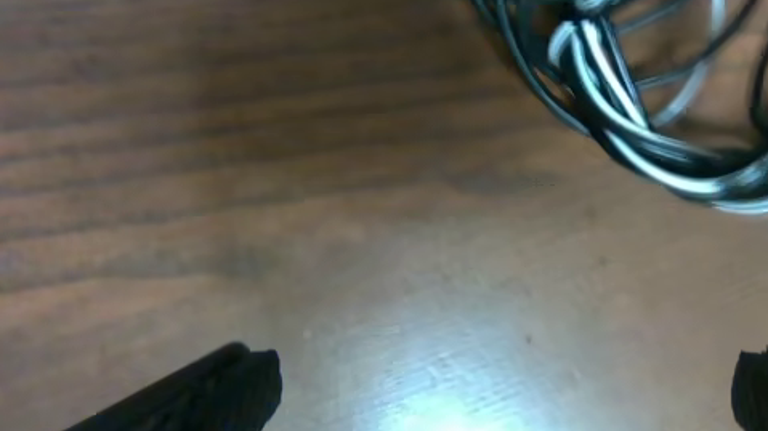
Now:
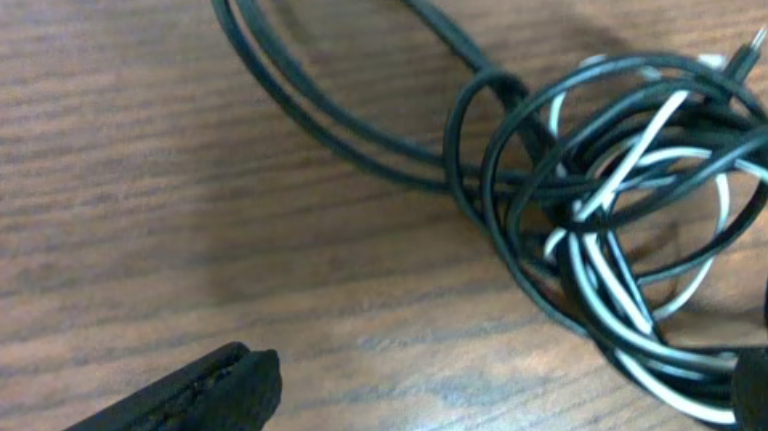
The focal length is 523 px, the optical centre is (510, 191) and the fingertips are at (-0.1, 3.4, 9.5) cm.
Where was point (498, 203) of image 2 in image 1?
out of view
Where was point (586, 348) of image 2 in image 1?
[588, 150]
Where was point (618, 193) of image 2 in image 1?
out of view
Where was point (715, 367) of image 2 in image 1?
[704, 155]
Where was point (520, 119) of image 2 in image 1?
out of view
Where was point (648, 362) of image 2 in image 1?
[640, 144]
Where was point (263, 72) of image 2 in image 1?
out of view
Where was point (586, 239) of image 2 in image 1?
[588, 35]
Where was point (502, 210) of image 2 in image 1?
[512, 7]
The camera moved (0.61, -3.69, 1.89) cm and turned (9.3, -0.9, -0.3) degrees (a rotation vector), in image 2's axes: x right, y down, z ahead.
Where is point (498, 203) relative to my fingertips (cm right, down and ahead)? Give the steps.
Match in image 1: out of view, so can't triangulate
Estimated depth: about 16.0 cm
Right of the camera = (x - centre x) * depth / focal length = (498 - 510) * 16.0 / 523 = -0.4 cm
Down from the camera = (y - centre y) * depth / focal length = (203 - 191) * 16.0 / 523 = 0.4 cm
Offset = (right, down, depth) - fingertips = (-0.4, 0.4, 16.0) - (-0.1, 3.4, 9.5) = (-0.3, -3.0, 6.5) cm
Between the fingers? no
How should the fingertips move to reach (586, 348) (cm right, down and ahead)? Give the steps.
Match in image 1: (588, 150)
Lens distortion: small
Without the rotation = (588, 150) rotated by (-9.3, 0.9, 0.3) degrees = (596, 236)
Disparity in y = 236 - 348 = -112 px
Pixels from centre = 236 - 191 = 45 px
Depth = (focal length * move down - pixels from centre * move ahead) / disparity = (523 * (-3.69) - 45 * 1.89) / (-112) = (-1929.87 - 85.05) / (-112) = -2014.92 / (-112) = 18.0 cm
Right of the camera = (x - centre x) * depth / focal length = (586 - 510) * 18.0 / 523 = 2.6 cm
Down from the camera = (y - centre y) * depth / focal length = (348 - 191) * 18.0 / 523 = 5.4 cm
Offset = (right, down, depth) - fingertips = (2.6, 5.4, 18.0) - (-0.1, 3.4, 9.5) = (2.7, 2.0, 8.5) cm
Between the fingers? no
